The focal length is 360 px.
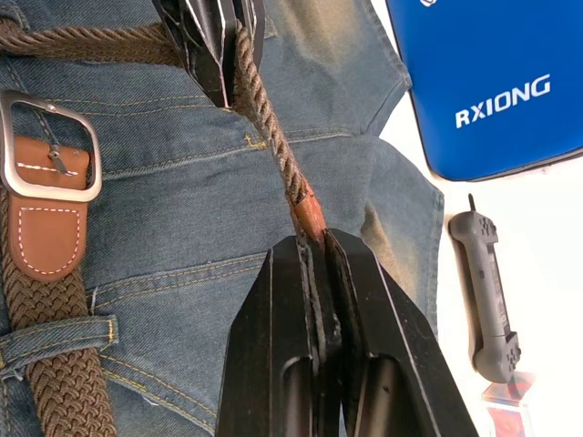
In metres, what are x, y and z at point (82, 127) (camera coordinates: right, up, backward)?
(-0.105, 0.044, -0.178)

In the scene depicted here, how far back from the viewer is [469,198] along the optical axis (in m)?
0.53

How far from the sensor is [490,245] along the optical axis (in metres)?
0.49

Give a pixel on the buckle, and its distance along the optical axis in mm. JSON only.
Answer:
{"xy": [51, 147], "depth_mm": 158}

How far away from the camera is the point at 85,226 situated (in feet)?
0.55

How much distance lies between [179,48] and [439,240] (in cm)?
39.1

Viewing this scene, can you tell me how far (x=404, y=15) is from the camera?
46.4 centimetres

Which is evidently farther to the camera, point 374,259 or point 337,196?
point 337,196

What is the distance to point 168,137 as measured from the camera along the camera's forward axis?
0.22m

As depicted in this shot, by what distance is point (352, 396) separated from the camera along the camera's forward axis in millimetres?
62

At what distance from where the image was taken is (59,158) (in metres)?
0.16

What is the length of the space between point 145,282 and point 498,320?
16.88 inches

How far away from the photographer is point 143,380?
18.6cm

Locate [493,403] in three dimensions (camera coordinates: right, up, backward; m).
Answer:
(0.249, -0.232, -0.434)

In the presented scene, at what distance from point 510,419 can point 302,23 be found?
50.4cm

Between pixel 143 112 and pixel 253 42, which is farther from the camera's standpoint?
pixel 143 112

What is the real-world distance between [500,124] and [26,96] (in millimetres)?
430

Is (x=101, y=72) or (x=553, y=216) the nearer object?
(x=101, y=72)
